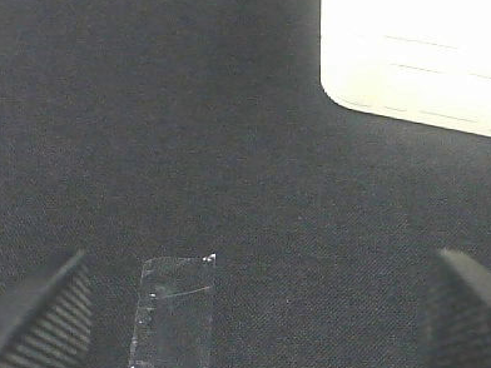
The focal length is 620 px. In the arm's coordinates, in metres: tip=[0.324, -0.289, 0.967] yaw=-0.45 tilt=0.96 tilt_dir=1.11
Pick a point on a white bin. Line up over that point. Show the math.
White bin: at (482, 19)
Going straight down, the gripper lands: below the image
Offset right in the image ~ 0.132 m
Offset up in the image ~ 0.207 m
Image right, in the arm's axes = (cos(yaw), sin(yaw)) = (cos(-0.45), sin(-0.45)) = (0.900, -0.435)
Image up, in the arm's axes = (-sin(yaw), cos(yaw)) = (0.435, 0.900)
Move = offset right * image right + offset up * image up = 0.132 * (0.900, -0.435) + 0.207 * (0.435, 0.900) = (0.209, 0.129) m
New position = tip + move = (0.324, -0.289) + (0.209, 0.129) = (0.533, -0.160) m
Distance to move = sqrt(0.209**2 + 0.129**2) = 0.246 m
Lined up already (within 0.02 m)? 0.246 >= 0.02, so no
